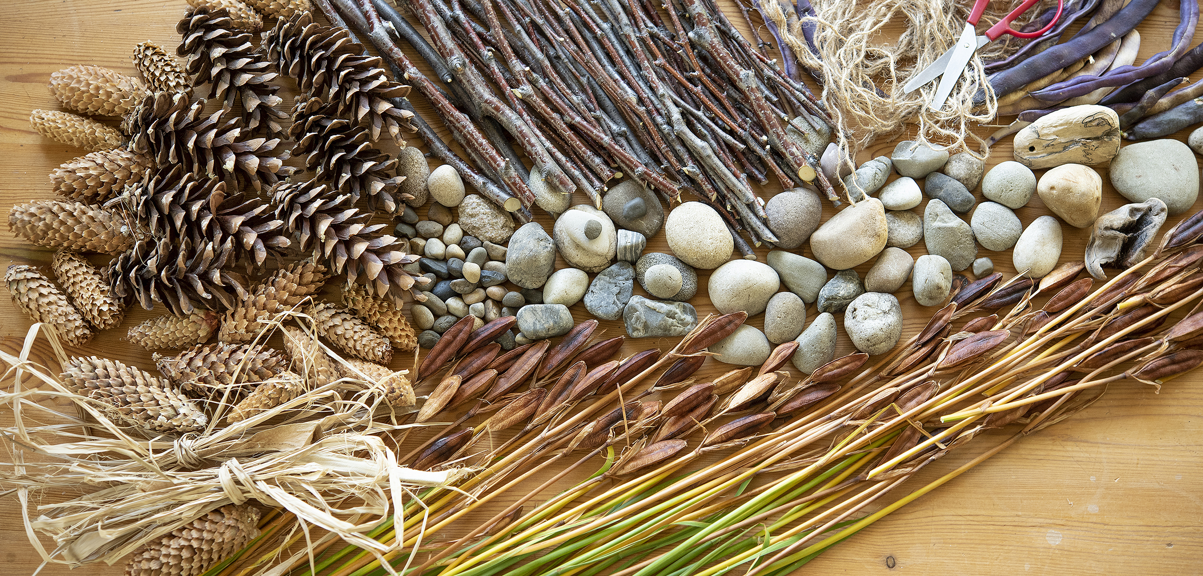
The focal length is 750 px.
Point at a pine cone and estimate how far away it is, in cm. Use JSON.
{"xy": [203, 142], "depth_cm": 46.6}
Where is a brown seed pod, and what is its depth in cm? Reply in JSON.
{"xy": [973, 348], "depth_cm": 49.3}
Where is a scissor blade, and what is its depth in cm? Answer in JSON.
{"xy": [954, 67], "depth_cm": 52.1}
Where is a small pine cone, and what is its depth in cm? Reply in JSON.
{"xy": [133, 394], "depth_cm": 45.5}
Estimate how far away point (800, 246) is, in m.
0.534
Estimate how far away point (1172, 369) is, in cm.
49.5
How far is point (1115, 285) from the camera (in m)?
0.509
